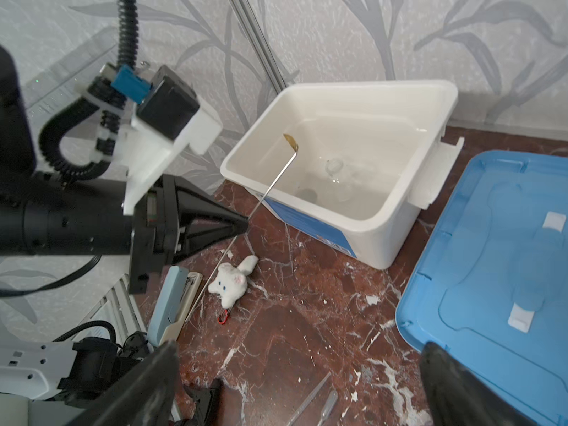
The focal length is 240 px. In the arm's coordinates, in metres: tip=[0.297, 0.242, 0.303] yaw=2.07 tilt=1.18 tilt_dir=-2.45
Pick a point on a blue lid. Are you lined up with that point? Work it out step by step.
Blue lid: pixel (566, 370)
Spot straight below the gripper: (390, 397)
Gap right in the image ≈ 0.185 m
Gap up in the image ≈ 0.015 m
Image right, in the arm's axes = (cos(yaw), sin(yaw)) = (cos(2.07), sin(2.07)) = (-0.479, 0.878)
Image up, in the arm's axes = (-sin(yaw), cos(yaw)) = (-0.878, -0.479)
Move = gap right × image right + gap up × image up = 0.185 × (-0.479, 0.878) + 0.015 × (-0.878, -0.479) = (-0.102, 0.155) m
New position = tip + move = (0.297, 0.242) + (-0.102, 0.155) = (0.195, 0.397) m
Distance to move = √((-0.102)² + 0.155²) = 0.186 m
Lined up (within 0.02 m)? 0.186 ≥ 0.02, so no
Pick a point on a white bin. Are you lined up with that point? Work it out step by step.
White bin: pixel (374, 125)
Spot straight below the gripper: (390, 397)
Gap right in the image ≈ 0.076 m, after correcting for the viewing angle (in raw pixels, the point is left of the landing spot)
Gap up in the image ≈ 0.366 m
Image right, in the arm's axes = (cos(yaw), sin(yaw)) = (cos(2.07), sin(2.07)) = (-0.479, 0.878)
Image up, in the arm's axes = (-sin(yaw), cos(yaw)) = (-0.878, -0.479)
Move = gap right × image right + gap up × image up = 0.076 × (-0.479, 0.878) + 0.366 × (-0.878, -0.479) = (-0.358, -0.109) m
New position = tip + move = (0.297, 0.242) + (-0.358, -0.109) = (-0.061, 0.133) m
Distance to move = √((-0.358)² + (-0.109)²) = 0.374 m
Lined up (within 0.02 m)? 0.374 ≥ 0.02, so no
